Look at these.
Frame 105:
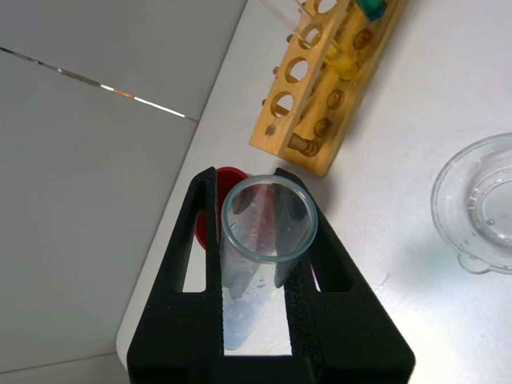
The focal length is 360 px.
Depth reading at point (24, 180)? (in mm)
375 mm
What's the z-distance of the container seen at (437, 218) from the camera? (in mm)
291 mm
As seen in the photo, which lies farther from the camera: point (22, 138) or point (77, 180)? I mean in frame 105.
Point (77, 180)
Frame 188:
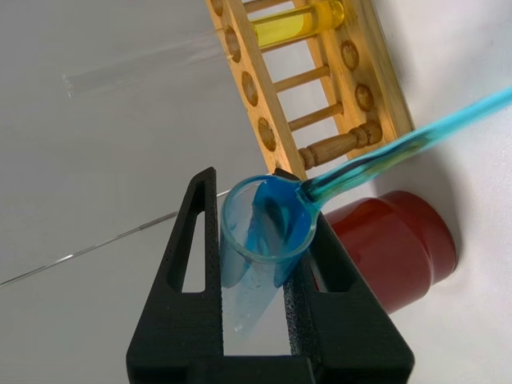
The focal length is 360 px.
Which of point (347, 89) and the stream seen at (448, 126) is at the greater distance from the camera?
Point (347, 89)
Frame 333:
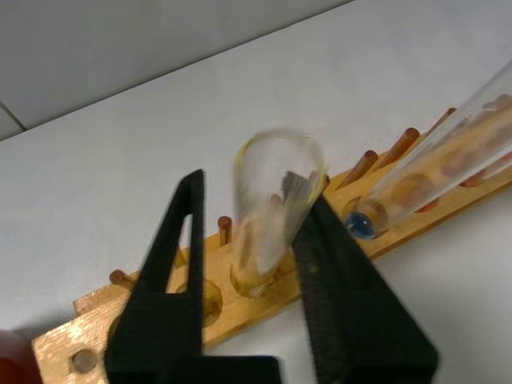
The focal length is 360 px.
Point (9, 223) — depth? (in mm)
253 mm
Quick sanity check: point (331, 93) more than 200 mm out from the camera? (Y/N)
Y
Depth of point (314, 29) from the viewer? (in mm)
347 mm
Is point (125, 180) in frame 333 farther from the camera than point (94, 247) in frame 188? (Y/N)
N
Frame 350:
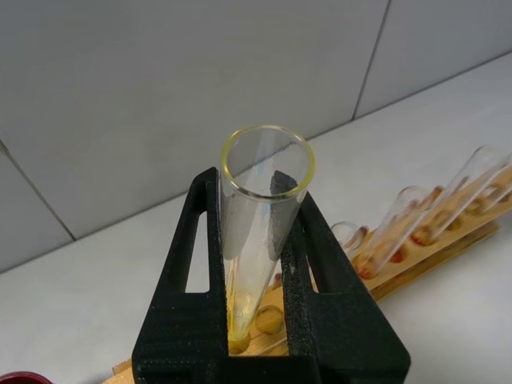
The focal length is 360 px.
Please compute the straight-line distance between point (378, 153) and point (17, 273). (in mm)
459 mm
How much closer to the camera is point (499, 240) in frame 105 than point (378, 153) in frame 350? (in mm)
212 mm
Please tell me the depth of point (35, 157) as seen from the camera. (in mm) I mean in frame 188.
362 mm
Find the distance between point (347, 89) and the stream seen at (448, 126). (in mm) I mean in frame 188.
79 mm
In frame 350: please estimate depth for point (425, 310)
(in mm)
364 mm
